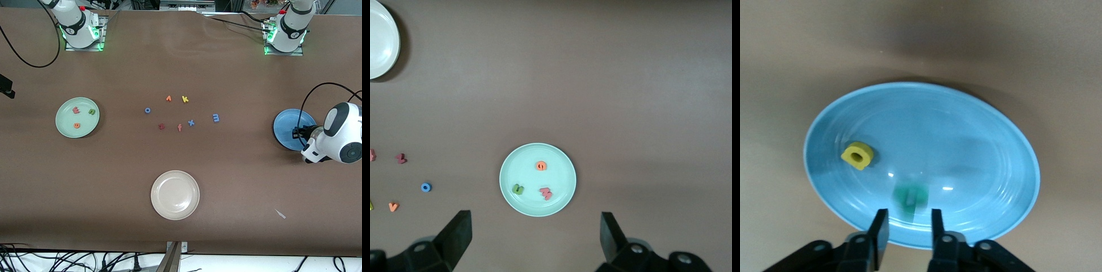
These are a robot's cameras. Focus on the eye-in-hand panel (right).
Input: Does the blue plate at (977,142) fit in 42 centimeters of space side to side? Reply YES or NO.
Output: YES.
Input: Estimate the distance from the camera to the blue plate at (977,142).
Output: About 17.6 centimeters.
